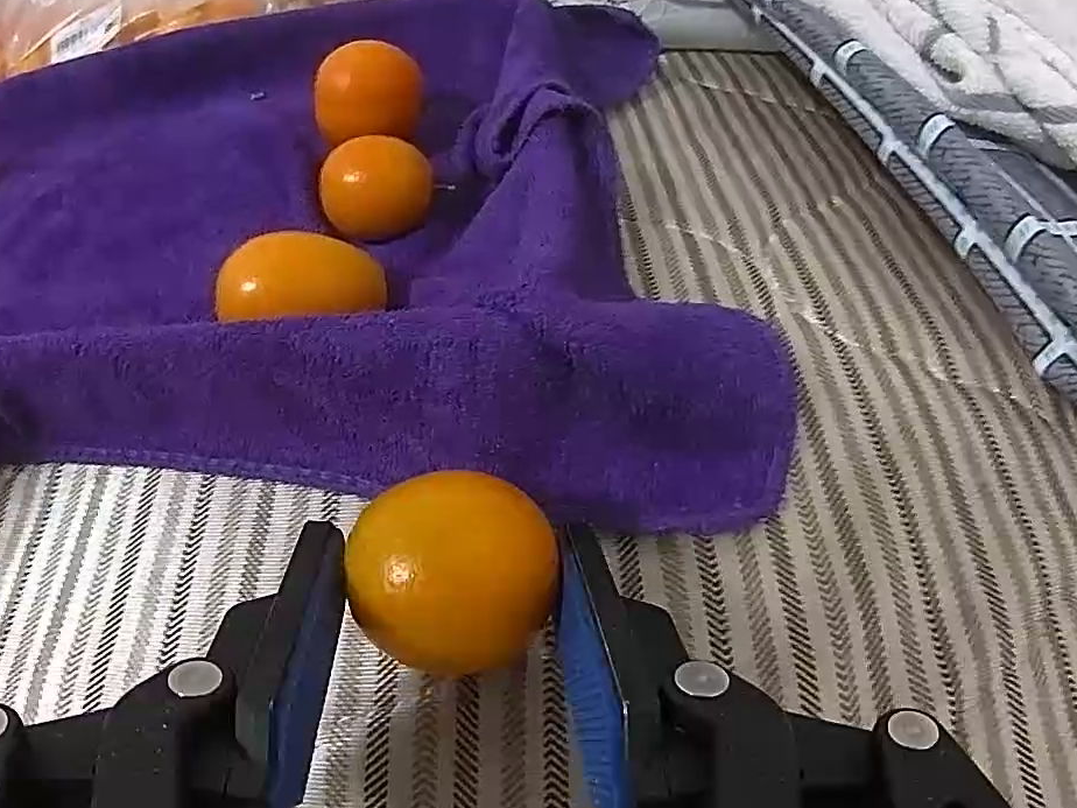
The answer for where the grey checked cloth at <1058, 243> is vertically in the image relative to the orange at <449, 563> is up.
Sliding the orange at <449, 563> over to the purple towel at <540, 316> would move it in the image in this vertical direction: up.
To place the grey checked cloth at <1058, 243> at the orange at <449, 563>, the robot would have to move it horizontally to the left in the image.
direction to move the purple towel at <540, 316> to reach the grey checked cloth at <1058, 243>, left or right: right
